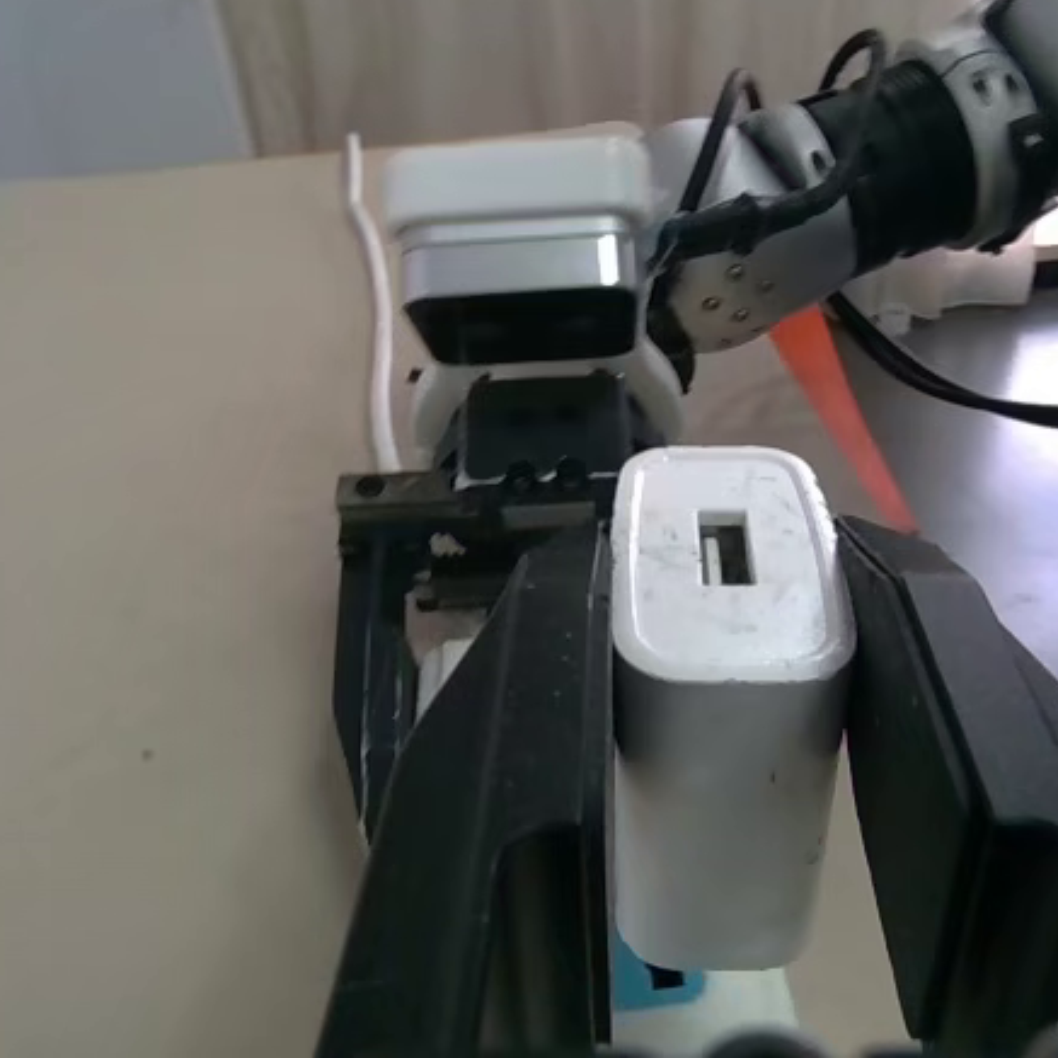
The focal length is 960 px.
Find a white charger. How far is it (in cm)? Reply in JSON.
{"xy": [727, 671], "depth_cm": 8.2}
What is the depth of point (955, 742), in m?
0.065
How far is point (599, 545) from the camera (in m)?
0.092
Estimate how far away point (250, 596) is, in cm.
26.2
